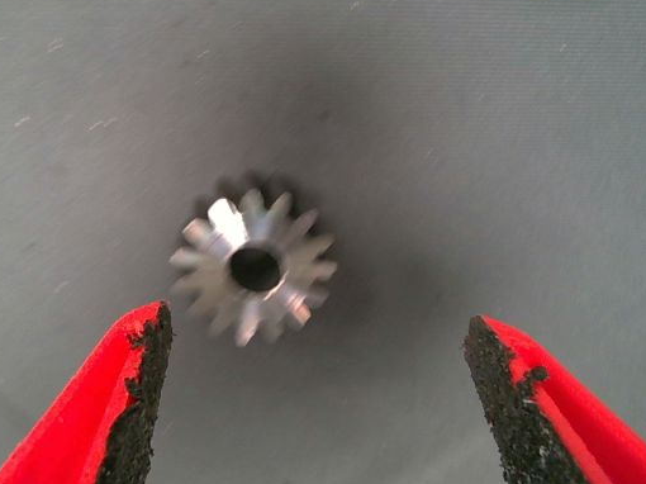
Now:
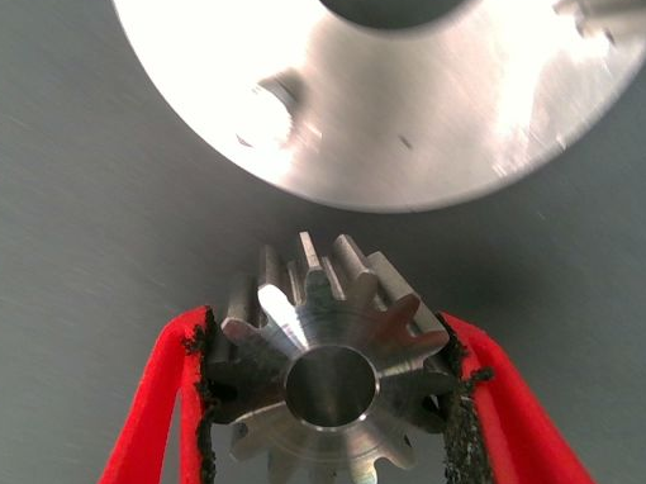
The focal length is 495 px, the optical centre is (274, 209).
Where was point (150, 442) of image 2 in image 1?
on the gripper
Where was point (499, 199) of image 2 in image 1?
[552, 8]
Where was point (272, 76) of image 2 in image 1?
out of view
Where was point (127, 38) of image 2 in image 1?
out of view
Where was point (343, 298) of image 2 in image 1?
moved
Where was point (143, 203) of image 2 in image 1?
out of view
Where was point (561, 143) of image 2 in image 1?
out of view
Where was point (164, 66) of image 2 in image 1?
out of view
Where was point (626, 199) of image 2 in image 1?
out of view
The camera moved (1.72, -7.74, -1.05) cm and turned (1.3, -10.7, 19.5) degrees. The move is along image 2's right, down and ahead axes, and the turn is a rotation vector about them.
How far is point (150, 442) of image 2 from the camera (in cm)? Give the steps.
In image 1: it moves with the camera, so can't triangulate
Depth by eye: about 6.8 cm
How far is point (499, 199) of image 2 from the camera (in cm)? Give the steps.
In image 1: (552, 8)
Lens distortion: small
With the camera's turn undone = (552, 8) rotated by (-1.3, 10.7, -19.5) degrees = (587, -108)
Parallax in y = -108 - 199 = -307 px
Pixels from centre = -108 - 209 = -317 px
Depth = (focal length * move down - pixels from centre * move ahead) / parallax = (495 * (-7.74) - (-317) * (-1.05)) / (-307) = (-3831.3 - 332.85) / (-307) = -4164.15 / (-307) = 13.6 cm
